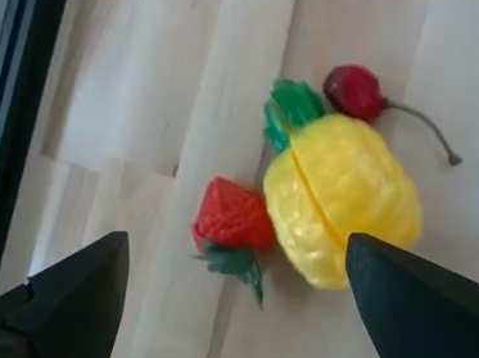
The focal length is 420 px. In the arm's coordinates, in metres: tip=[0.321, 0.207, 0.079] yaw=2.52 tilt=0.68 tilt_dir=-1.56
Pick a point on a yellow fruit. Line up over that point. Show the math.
Yellow fruit: at (339, 186)
Spot straight below the gripper: (276, 251)
Gap right in the image: about 0.023 m
Gap up in the image: about 0.020 m
Image right, in the arm's axes = (cos(yaw), sin(yaw)) = (cos(2.52), sin(2.52)) = (-0.813, 0.582)
Image up, in the arm's axes = (-sin(yaw), cos(yaw)) = (-0.582, -0.813)
Move = gap right * image right + gap up * image up = 0.023 * (-0.813, 0.582) + 0.020 * (-0.582, -0.813) = (-0.030, -0.003) m
New position = tip + move = (0.321, 0.207) + (-0.030, -0.003) = (0.291, 0.204) m
Distance to move = sqrt((-0.030)^2 + (-0.003)^2) = 0.030 m
Lined up to begin with (within 0.02 m)? 0.030 >= 0.02, so no
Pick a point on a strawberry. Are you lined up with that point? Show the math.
Strawberry: at (233, 231)
Spot straight below the gripper: (276, 251)
Gap right in the image: about -0.019 m
Gap up in the image: about 0.008 m
Image right, in the arm's axes = (cos(yaw), sin(yaw)) = (cos(2.52), sin(2.52)) = (-0.813, 0.582)
Image up, in the arm's axes = (-sin(yaw), cos(yaw)) = (-0.582, -0.813)
Move = gap right * image right + gap up * image up = -0.019 * (-0.813, 0.582) + 0.008 * (-0.582, -0.813) = (0.011, -0.018) m
New position = tip + move = (0.321, 0.207) + (0.011, -0.018) = (0.332, 0.189) m
Distance to move = sqrt(0.011^2 + (-0.018)^2) = 0.021 m
Lined up (within 0.02 m)? 0.021 >= 0.02, so no
